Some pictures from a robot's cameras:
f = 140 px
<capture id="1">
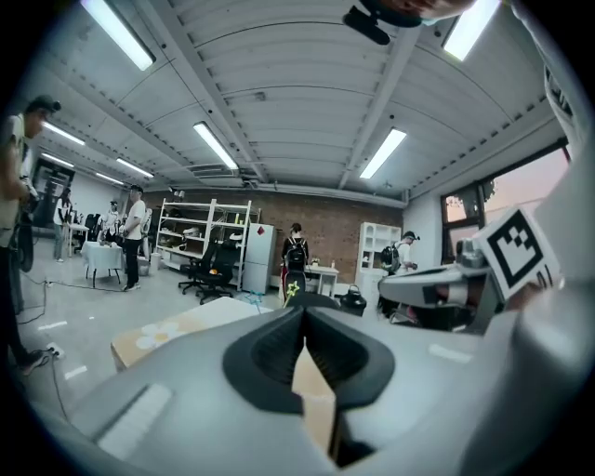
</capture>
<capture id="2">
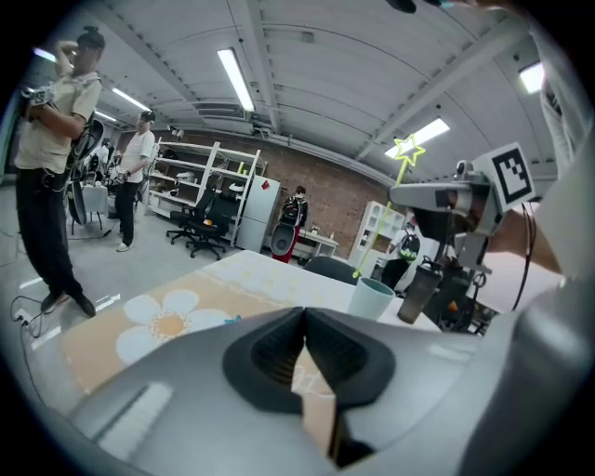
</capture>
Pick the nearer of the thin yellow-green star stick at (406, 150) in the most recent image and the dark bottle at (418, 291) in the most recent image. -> The dark bottle
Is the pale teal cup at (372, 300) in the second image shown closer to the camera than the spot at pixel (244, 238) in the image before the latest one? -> Yes
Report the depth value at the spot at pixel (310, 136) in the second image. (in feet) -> Around 9.2 ft
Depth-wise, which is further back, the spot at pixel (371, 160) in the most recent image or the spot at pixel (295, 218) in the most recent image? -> The spot at pixel (371, 160) in the most recent image
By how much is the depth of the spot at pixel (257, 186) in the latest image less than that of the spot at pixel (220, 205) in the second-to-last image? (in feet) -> 1.3 ft
